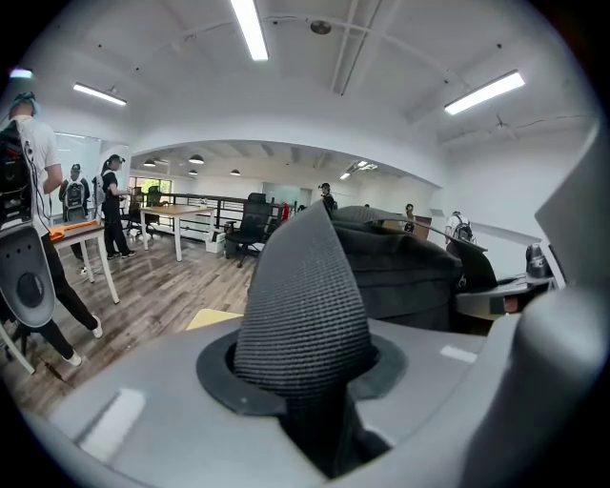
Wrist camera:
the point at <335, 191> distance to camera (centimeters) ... 536.1
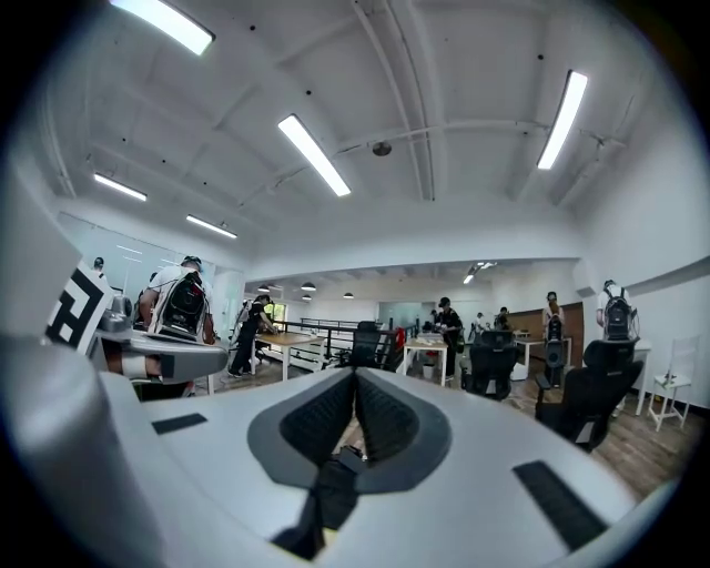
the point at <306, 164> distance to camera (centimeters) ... 257.0
